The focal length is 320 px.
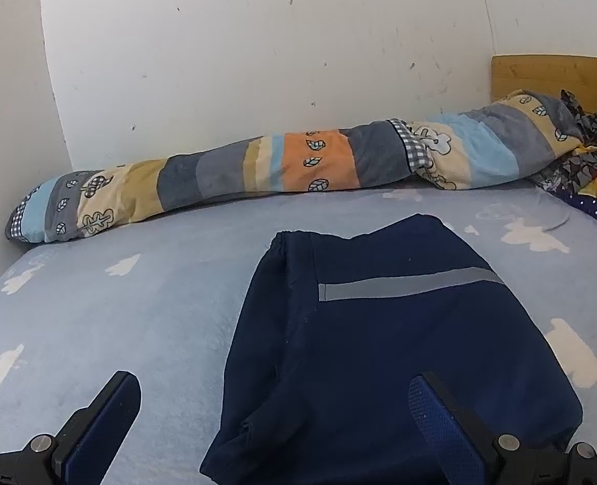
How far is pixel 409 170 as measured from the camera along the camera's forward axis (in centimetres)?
67.2

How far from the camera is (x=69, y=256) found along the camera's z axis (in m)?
0.66

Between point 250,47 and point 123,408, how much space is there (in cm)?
128.5

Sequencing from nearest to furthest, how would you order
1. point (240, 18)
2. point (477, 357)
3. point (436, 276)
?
point (477, 357)
point (436, 276)
point (240, 18)

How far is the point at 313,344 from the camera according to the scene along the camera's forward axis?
9.44 inches

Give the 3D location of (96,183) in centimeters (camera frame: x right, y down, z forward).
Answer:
(-57.4, -18.9, 77.5)

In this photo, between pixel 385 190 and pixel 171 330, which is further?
pixel 385 190

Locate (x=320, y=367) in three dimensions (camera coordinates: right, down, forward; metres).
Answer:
(0.017, 0.091, 0.220)

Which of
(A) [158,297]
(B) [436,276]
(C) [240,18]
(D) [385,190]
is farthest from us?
(C) [240,18]

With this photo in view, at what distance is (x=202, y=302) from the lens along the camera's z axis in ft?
1.29

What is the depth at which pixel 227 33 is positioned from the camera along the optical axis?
102.8 cm

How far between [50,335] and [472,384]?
530 millimetres

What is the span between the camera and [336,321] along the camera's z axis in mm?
258

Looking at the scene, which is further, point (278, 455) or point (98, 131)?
point (98, 131)

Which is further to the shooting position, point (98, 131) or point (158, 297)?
point (98, 131)

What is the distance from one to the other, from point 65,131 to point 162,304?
1.28 meters

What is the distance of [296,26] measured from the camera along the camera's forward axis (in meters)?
1.04

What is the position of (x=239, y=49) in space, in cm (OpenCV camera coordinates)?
(-21.0, -76.0, 106.4)

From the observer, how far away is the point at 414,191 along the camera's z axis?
2.286 ft

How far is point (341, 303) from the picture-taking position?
27.6cm

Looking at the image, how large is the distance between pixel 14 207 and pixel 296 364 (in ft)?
3.87

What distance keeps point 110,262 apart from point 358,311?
1.743 ft

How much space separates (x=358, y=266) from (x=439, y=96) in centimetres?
120.6
